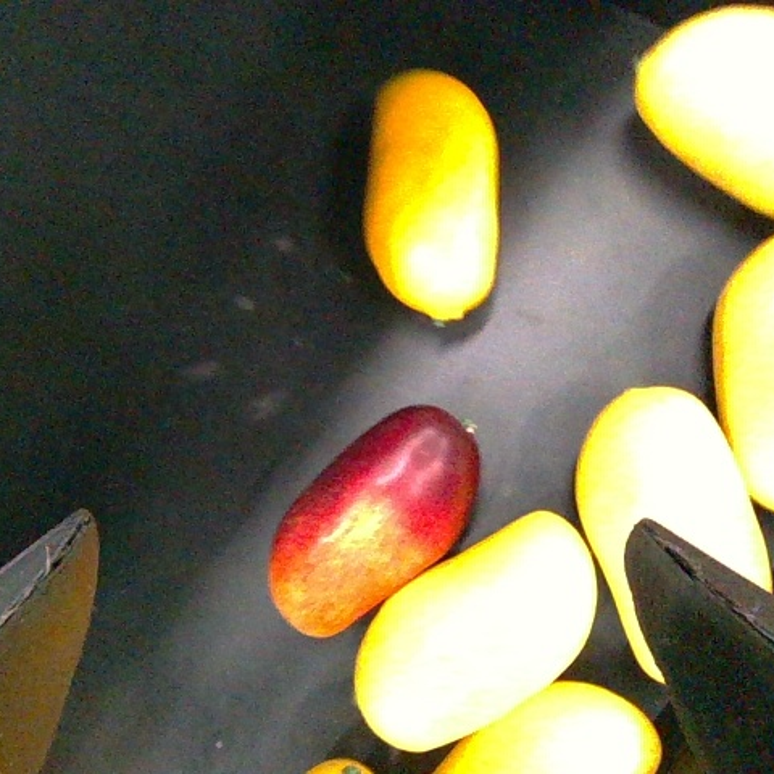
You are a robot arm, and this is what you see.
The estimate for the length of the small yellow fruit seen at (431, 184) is 4 inches.
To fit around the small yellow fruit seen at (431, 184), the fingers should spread 2 inches.
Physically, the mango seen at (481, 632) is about 4 inches in length.
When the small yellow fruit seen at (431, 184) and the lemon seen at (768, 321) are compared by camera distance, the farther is the small yellow fruit.
